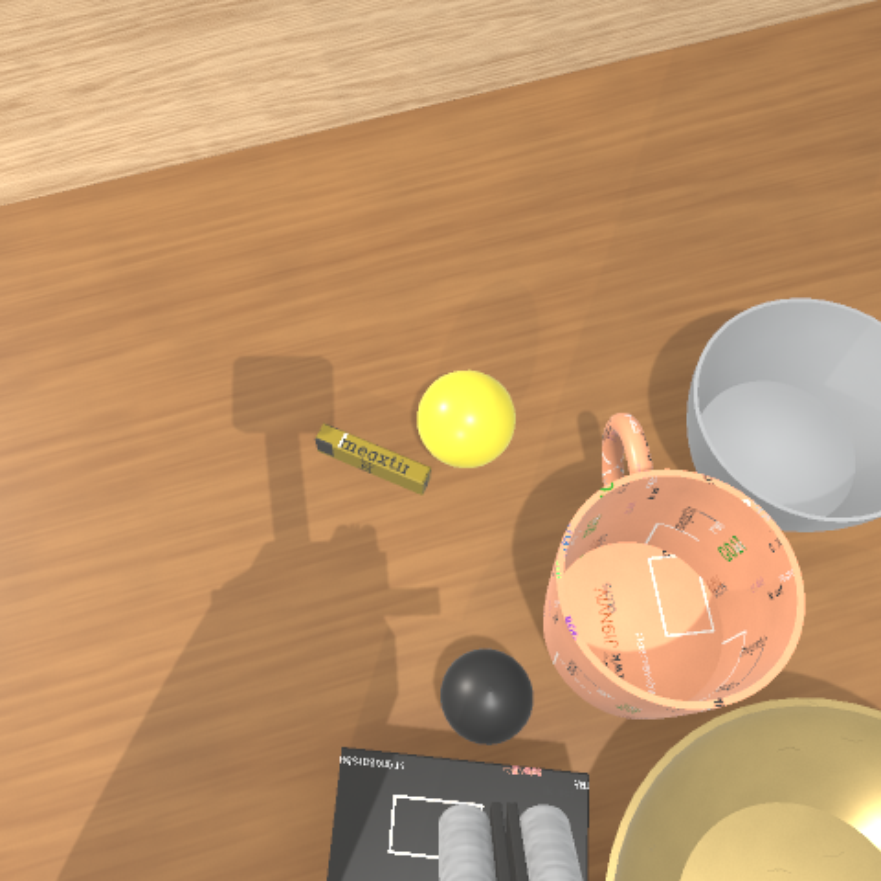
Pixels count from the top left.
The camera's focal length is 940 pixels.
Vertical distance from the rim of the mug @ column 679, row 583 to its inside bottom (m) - 0.075 m
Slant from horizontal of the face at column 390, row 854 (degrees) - 0°
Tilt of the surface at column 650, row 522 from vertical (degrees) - 4°
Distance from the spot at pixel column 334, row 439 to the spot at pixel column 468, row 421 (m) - 0.069 m
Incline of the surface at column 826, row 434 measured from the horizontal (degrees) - 0°
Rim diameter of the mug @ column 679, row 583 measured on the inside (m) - 0.088 m
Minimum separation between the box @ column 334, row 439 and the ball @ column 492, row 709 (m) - 0.082 m
